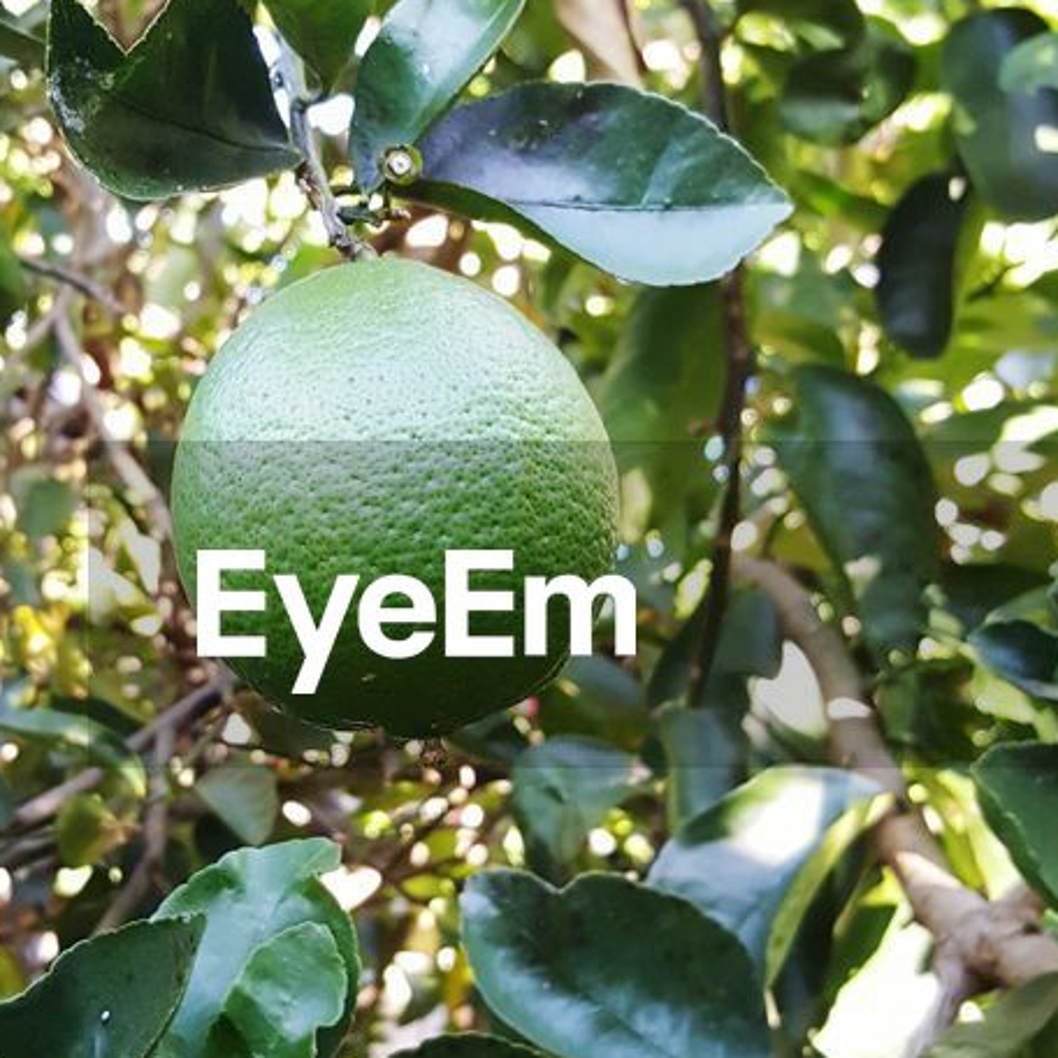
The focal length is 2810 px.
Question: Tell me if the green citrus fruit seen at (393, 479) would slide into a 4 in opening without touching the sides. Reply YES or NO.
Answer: YES

